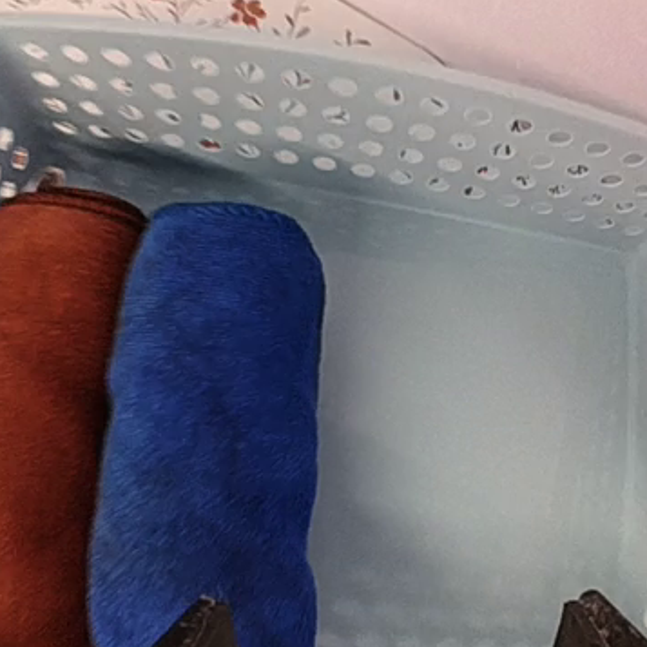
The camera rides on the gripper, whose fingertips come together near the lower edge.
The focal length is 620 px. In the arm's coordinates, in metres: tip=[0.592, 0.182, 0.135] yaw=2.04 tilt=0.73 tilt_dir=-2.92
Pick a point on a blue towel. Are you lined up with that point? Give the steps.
Blue towel: pixel (211, 452)
Where the gripper would land, going straight down: (322, 544)
Error right in the picture: about -0.036 m
Error up in the picture: about 0.032 m
Picture right, in the arm's axes = (cos(yaw), sin(yaw)) = (cos(2.04), sin(2.04)) = (-0.452, 0.892)
Picture up, in the arm's axes = (-sin(yaw), cos(yaw)) = (-0.892, -0.452)
Move = error right * picture right + error up * picture up = -0.036 * (-0.452, 0.892) + 0.032 * (-0.892, -0.452) = (-0.012, -0.047) m
Goal = tip + move = (0.592, 0.182) + (-0.012, -0.047) = (0.580, 0.135) m
Distance to move = sqrt((-0.012)^2 + (-0.047)^2) = 0.049 m
Lined up (within 0.02 m)? 0.049 >= 0.02, so no
